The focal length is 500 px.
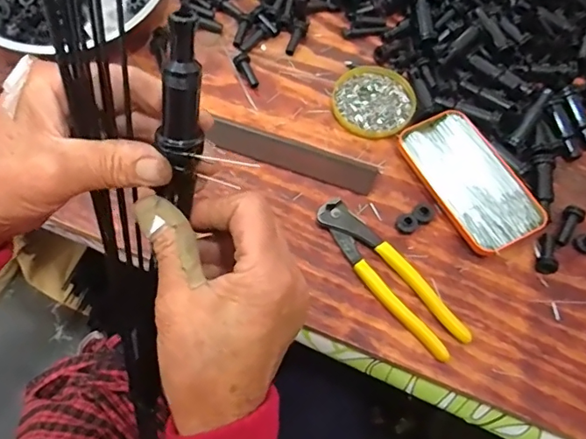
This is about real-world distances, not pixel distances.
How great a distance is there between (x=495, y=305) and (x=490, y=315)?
10 millimetres

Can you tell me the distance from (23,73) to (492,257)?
0.400 meters

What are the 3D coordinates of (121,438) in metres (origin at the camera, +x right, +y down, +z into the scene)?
(-0.181, 0.231, 0.515)

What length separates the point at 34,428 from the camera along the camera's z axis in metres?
0.516

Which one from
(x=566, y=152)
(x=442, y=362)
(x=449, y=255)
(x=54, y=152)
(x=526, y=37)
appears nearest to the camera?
(x=54, y=152)

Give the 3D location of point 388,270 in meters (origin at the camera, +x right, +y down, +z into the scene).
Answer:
(0.086, 0.046, 0.458)

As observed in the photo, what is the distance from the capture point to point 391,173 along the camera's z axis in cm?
50.2

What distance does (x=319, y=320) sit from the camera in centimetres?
42.9

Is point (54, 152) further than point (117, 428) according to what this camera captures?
No

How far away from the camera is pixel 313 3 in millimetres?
595

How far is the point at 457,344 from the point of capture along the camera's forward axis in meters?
0.431

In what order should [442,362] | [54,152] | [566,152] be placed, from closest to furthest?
[54,152], [442,362], [566,152]

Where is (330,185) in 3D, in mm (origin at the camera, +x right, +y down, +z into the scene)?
(36, -33, 491)

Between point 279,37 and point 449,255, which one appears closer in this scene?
point 449,255

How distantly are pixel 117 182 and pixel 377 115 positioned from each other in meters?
0.340

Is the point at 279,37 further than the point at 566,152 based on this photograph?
Yes

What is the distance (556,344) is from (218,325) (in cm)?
33.3

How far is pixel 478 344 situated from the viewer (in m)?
0.432

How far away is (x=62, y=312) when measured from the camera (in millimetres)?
1171

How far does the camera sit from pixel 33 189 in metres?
0.227

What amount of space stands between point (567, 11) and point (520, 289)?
343 mm

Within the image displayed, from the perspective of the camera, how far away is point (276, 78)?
0.549 meters

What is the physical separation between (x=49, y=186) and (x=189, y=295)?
0.083 m
